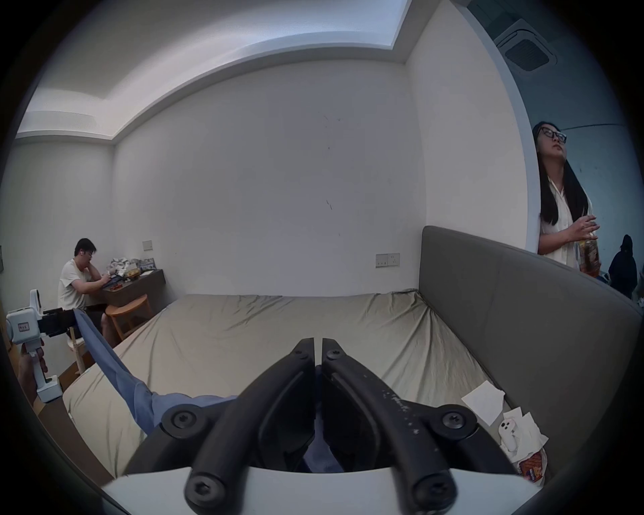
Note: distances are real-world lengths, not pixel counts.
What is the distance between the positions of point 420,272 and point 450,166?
75.0cm

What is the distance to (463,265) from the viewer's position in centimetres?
73.2

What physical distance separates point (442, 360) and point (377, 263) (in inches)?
30.95

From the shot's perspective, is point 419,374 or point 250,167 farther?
point 250,167

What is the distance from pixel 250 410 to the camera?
0.152 ft

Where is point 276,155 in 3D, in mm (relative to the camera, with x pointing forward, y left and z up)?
(1148, 310, 699)

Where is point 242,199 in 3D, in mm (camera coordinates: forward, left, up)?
(1233, 569, 412)

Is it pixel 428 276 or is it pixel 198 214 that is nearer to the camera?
pixel 428 276

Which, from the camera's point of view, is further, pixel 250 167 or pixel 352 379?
pixel 250 167

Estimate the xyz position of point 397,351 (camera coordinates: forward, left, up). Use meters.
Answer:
(0.753, -0.339, -0.420)

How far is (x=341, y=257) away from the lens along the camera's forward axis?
130.2 cm

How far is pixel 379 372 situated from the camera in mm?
647

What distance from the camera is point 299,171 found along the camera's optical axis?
117.2 centimetres

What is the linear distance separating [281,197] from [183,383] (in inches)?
47.19

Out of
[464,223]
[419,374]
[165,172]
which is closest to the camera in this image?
[419,374]

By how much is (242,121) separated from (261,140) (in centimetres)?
24.3

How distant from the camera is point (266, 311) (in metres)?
1.17

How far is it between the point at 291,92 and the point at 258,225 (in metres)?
1.02

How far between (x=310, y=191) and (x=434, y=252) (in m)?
0.88

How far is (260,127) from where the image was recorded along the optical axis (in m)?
1.10

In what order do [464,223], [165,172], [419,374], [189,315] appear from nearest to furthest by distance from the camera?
1. [419,374]
2. [464,223]
3. [189,315]
4. [165,172]

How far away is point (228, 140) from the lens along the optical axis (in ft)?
3.69

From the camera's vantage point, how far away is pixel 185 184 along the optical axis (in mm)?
1212
